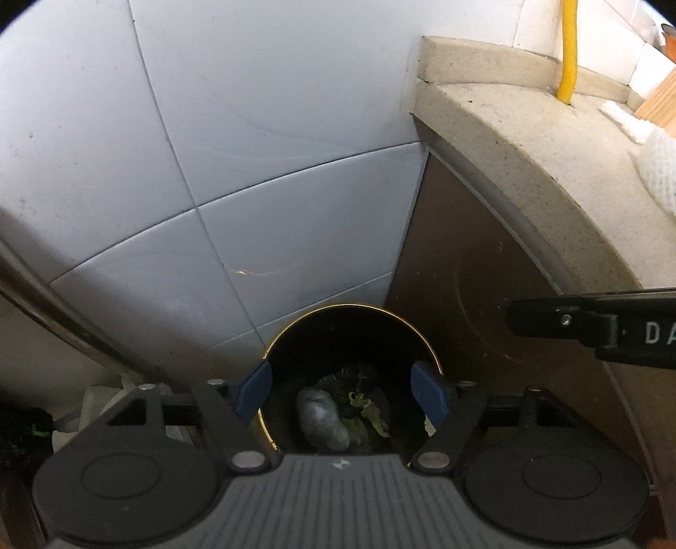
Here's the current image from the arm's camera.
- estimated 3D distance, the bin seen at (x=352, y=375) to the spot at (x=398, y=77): 45 cm
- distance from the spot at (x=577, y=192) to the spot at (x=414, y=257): 26 cm
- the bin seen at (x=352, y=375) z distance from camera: 53 cm
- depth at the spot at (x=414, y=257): 40 cm
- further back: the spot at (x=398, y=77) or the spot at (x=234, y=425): the spot at (x=398, y=77)
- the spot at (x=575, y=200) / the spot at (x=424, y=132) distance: 17 cm
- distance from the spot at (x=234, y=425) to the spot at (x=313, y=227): 27 cm
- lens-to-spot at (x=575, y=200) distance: 14 cm
